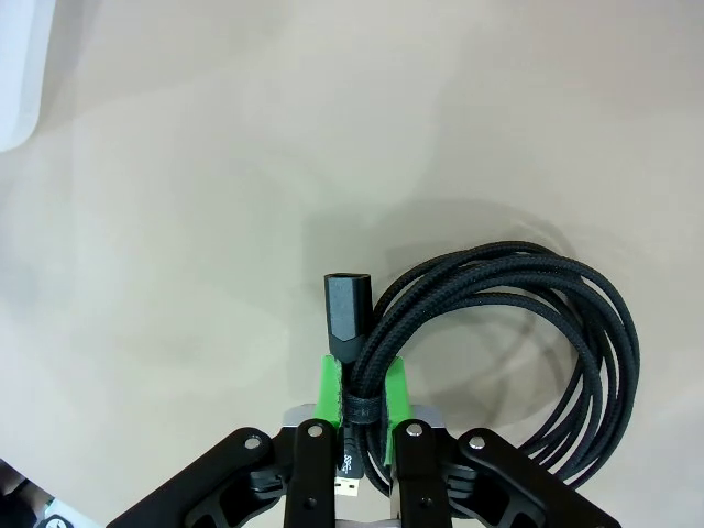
Between the spot at (276, 472) and the spot at (475, 352), the object deeper in the scene is the spot at (475, 352).
Along the camera's viewing axis, the spot at (538, 334) is 0.163 metres out.
From the viewpoint of this photo, the spot at (623, 54) is 0.119 metres away.
The camera sees the spot at (575, 207) at a depth of 0.143 metres.
The actual distance between the spot at (475, 352) and the spot at (538, 334) is close to 0.029 metres.
